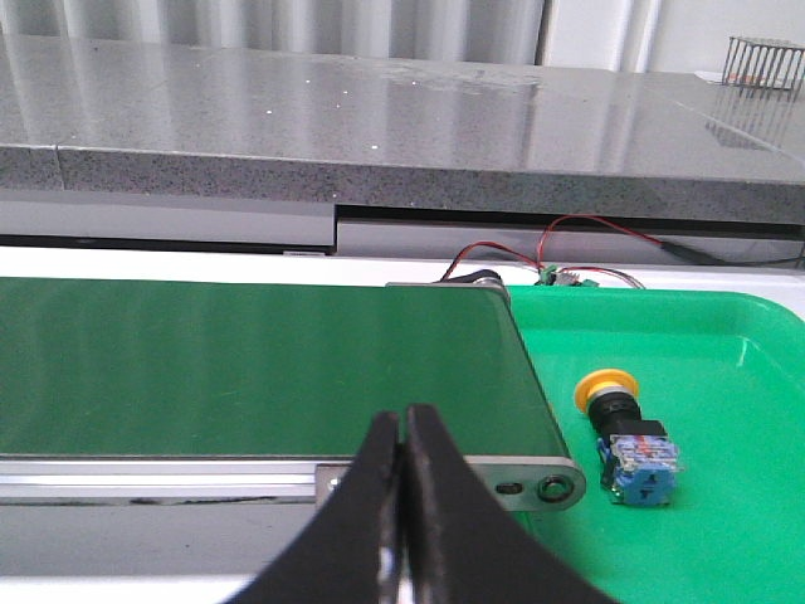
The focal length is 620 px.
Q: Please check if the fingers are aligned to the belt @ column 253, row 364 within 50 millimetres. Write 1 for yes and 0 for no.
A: 0
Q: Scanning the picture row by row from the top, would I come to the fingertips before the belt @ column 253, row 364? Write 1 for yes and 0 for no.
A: 0
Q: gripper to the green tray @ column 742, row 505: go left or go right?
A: right
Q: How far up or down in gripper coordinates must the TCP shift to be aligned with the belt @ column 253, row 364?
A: 76 millimetres down
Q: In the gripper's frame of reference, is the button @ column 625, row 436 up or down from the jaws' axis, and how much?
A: 122 millimetres down
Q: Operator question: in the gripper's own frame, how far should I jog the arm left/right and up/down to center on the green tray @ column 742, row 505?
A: 180 millimetres right; 156 millimetres down
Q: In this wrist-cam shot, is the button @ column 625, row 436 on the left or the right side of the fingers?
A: right
